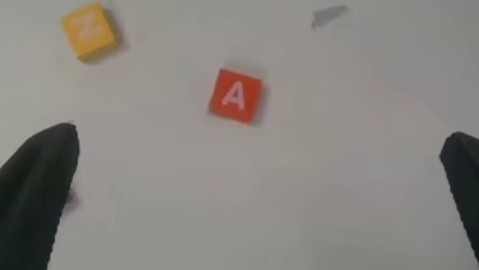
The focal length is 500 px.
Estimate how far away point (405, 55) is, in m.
0.349
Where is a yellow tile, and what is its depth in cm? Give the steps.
Pixel: (87, 28)
Edge pixels: (78, 9), (100, 53)
Apparent size = √((100 − 78)² + (53 − 9)²) = 49 px
Real size ≈ 3.3 cm
Depth = focal length × real size ÷ apparent size = 500 × 3.3 ÷ 49 = 33.7 cm
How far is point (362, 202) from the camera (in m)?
0.345
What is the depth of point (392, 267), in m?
0.343
